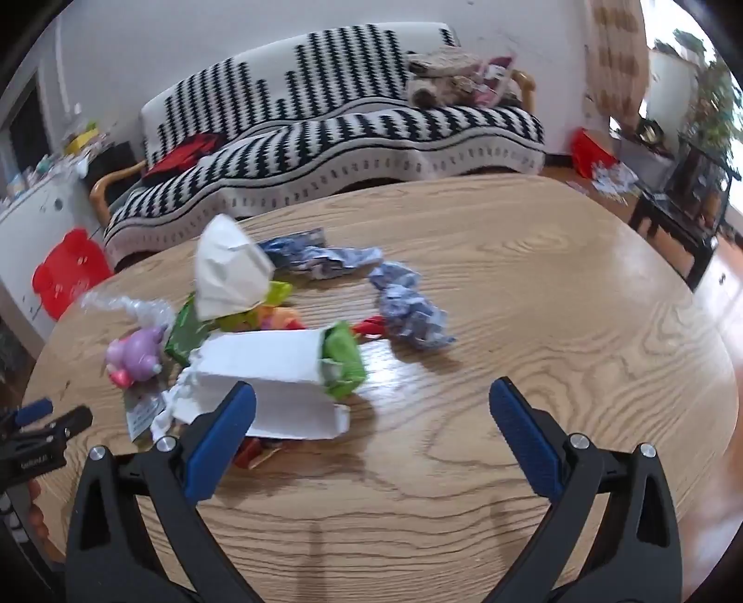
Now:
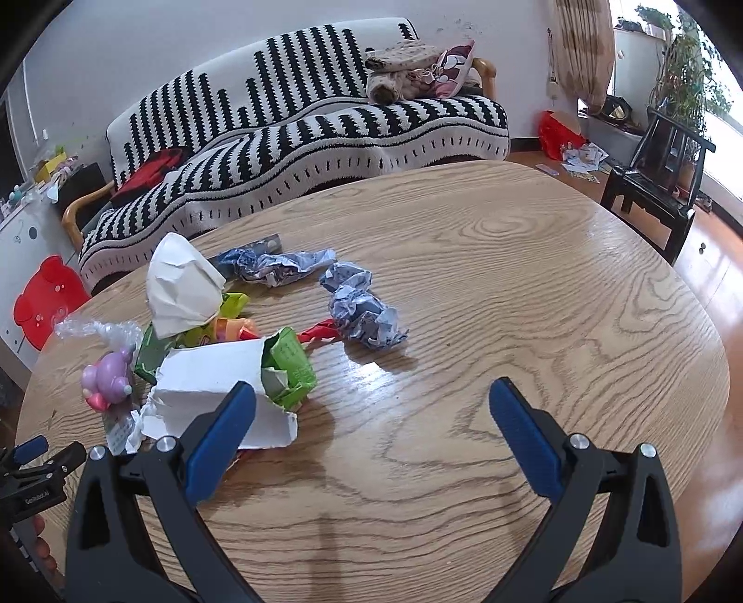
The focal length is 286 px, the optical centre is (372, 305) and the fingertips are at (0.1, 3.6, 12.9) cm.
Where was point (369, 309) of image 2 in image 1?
[420, 309]
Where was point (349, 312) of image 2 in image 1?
[401, 311]
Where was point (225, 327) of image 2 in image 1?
[272, 315]
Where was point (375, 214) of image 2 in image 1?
[420, 217]
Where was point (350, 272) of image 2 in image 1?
[399, 272]
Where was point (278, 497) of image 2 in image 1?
[315, 488]
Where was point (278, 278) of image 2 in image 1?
[324, 271]
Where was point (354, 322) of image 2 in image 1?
[403, 321]
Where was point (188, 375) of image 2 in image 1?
[232, 360]
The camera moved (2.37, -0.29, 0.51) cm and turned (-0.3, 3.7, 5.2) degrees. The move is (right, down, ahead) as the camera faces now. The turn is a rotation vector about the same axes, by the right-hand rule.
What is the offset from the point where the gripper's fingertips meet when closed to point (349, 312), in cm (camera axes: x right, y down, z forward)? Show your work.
Same point in image 1: (401, 311)
Lens distortion: small
With the camera's turn undone = (401, 311) rotated by (0.3, -3.7, -5.2) degrees = (383, 308)
Disparity in x = 383 - 349 = 34 px
Pixels from centre = 383 - 372 = 11 px
Depth = (focal length * move right - pixels from centre * move ahead) / disparity = (286 * 2.37 - 11 * 0.51) / 34 = (677.82 - 5.61) / 34 = 672.21 / 34 = 19.8 cm
Right of the camera = (x - centre x) * depth / focal length = (349 - 372) * 19.8 / 286 = -1.6 cm
Down from the camera = (y - centre y) * depth / focal length = (312 - 305) * 19.8 / 286 = 0.5 cm
From the fingertips = (right, down, depth) - fingertips = (-1.6, 0.5, 19.8) - (0.1, 3.6, 12.9) = (-1.7, -3.1, 6.9) cm
Between the fingers? no
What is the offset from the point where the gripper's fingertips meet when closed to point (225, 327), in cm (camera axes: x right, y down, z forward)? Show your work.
Same point in image 1: (272, 315)
Lens distortion: too large to triangulate
Depth ~ 19.5 cm
Right of the camera ~ -11.1 cm
Down from the camera ~ 1.7 cm
From the fingertips = (right, down, depth) - fingertips = (-11.1, 1.7, 19.5) - (0.1, 3.6, 12.9) = (-11.2, -1.9, 6.6) cm
Between the fingers? no
